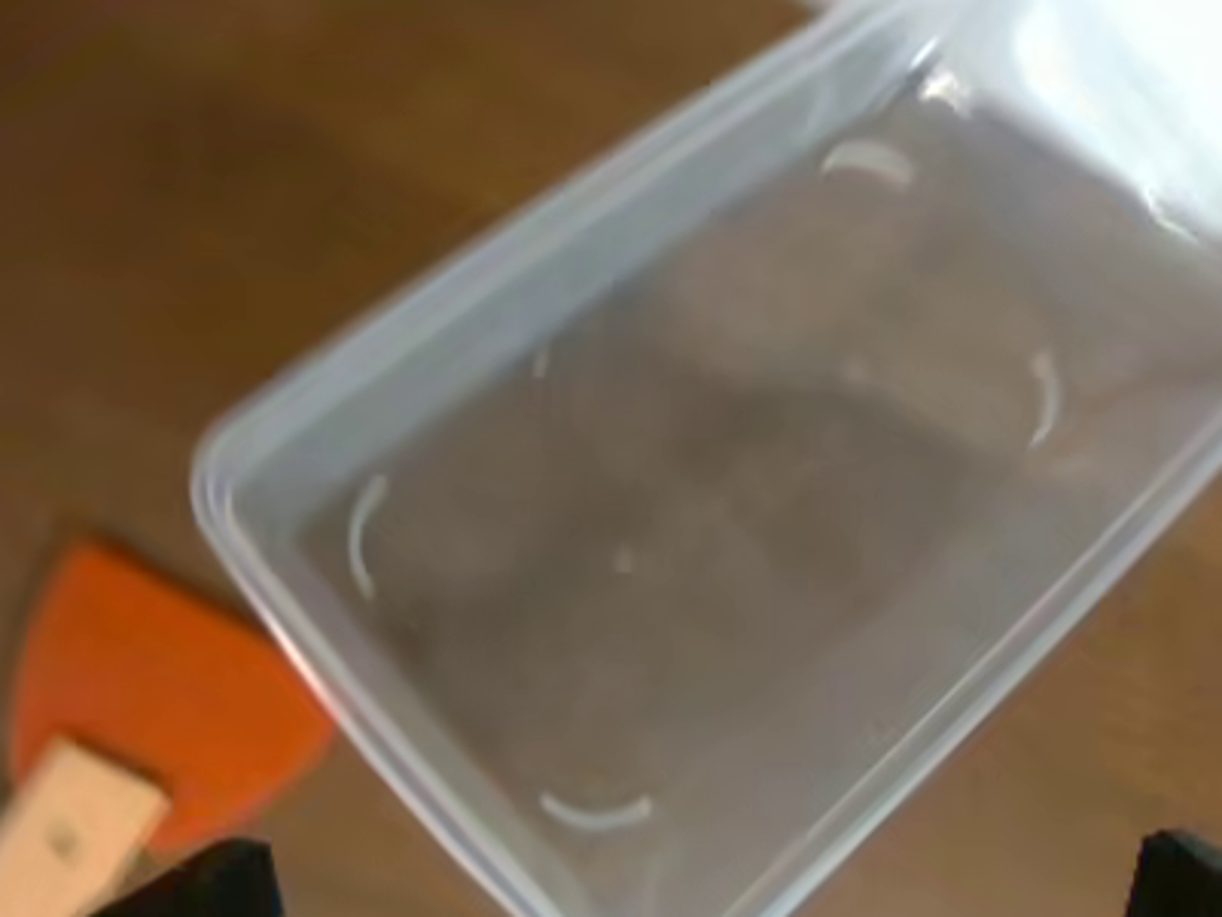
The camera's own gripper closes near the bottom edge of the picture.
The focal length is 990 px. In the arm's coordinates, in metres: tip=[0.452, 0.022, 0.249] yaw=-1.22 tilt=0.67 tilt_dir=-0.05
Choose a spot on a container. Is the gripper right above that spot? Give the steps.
Container: at (687, 504)
Where the gripper would land: (488, 744)
Error right in the image ≈ 0.070 m
Error up in the image ≈ 0.088 m
Image right, in the arm's axes = (cos(yaw), sin(yaw)) = (cos(-1.22), sin(-1.22)) = (0.344, -0.939)
Image up, in the arm's axes = (-sin(yaw), cos(yaw)) = (0.939, 0.344)
Move = error right × image right + error up × image up = 0.070 × (0.344, -0.939) + 0.088 × (0.939, 0.344) = (0.107, -0.035) m
New position = tip + move = (0.452, 0.022) + (0.107, -0.035) = (0.559, -0.013) m
Length of the move = √(0.107² + (-0.035)²) = 0.113 m
Lined up (within 0.02 m)? 0.113 ≥ 0.02, so no
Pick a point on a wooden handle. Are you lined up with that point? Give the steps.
Wooden handle: at (83, 811)
Where the gripper would land: (488, 744)
Error right in the image ≈ -0.118 m
Error up in the image ≈ -0.017 m
Image right, in the arm's axes = (cos(yaw), sin(yaw)) = (cos(-1.22), sin(-1.22)) = (0.344, -0.939)
Image up, in the arm's axes = (-sin(yaw), cos(yaw)) = (0.939, 0.344)
Move = error right × image right + error up × image up = -0.118 × (0.344, -0.939) + (-0.017) × (0.939, 0.344) = (-0.057, 0.105) m
New position = tip + move = (0.452, 0.022) + (-0.057, 0.105) = (0.395, 0.127) m
Length of the move = √((-0.057)² + 0.105²) = 0.119 m
Lined up (within 0.02 m)? 0.119 ≥ 0.02, so no
